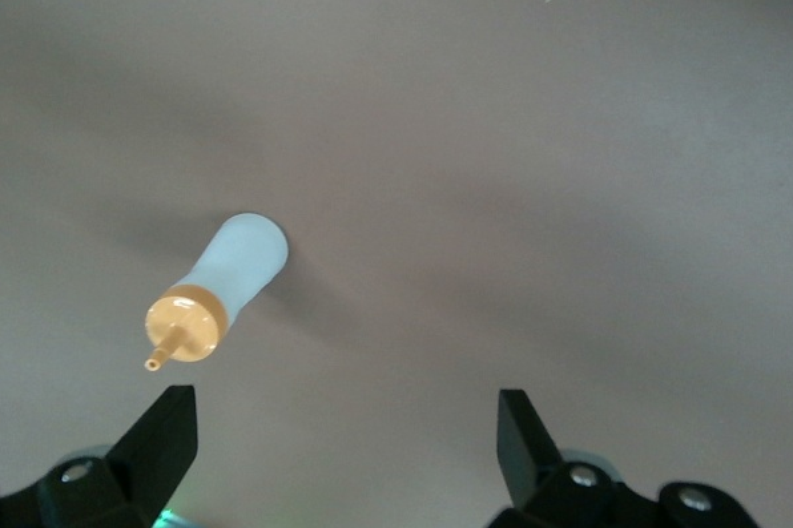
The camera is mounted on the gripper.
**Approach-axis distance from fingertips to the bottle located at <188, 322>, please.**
Something like 0.192m.

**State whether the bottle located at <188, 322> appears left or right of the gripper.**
Should be left.

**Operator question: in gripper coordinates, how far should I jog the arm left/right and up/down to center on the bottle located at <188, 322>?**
Go 0.125m to the left and 0.039m down.

